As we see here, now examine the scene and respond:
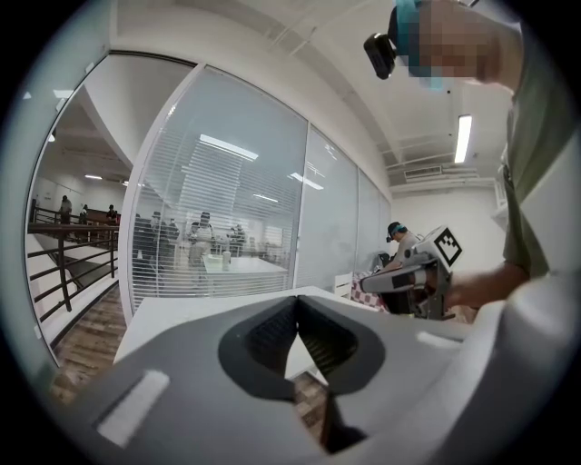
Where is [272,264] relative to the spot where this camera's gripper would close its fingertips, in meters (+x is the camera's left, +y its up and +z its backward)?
(0.143, -0.184, -0.851)

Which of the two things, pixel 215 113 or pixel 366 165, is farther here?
pixel 366 165

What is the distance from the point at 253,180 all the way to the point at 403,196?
13.290ft

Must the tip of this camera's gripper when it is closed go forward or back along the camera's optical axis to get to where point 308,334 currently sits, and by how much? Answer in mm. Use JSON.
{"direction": "back", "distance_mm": 25}

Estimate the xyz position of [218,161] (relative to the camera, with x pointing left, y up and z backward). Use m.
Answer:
(0.446, 0.430, -0.723)

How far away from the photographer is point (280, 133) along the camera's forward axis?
988mm

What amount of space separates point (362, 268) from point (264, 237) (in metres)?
1.708

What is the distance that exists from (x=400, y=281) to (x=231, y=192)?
34.52 inches

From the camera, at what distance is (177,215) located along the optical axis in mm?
602

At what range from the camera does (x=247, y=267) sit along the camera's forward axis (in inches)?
33.24

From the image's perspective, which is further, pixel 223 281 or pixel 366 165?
pixel 366 165

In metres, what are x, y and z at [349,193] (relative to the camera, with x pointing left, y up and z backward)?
(-0.759, 0.494, -1.674)

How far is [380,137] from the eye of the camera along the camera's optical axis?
2.266 meters

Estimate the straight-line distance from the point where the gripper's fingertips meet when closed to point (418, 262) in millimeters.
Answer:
253

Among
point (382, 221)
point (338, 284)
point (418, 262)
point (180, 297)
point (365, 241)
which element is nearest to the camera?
point (418, 262)

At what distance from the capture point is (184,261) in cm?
61.8

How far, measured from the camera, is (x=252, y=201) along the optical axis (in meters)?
0.874

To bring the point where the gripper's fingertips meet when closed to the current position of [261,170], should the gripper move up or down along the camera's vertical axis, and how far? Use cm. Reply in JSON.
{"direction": "up", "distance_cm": 48.6}

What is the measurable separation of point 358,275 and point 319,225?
1020 millimetres

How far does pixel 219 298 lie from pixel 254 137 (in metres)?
1.082

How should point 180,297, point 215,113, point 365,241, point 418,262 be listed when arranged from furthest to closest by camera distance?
point 365,241 → point 215,113 → point 180,297 → point 418,262

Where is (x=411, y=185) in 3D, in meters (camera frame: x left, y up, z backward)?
(-2.970, 1.141, -2.659)

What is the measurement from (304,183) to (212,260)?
0.921m

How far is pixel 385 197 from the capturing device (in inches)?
111.98

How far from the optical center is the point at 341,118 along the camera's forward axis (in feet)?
5.325

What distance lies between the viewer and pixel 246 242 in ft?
2.784

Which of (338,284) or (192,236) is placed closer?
(192,236)
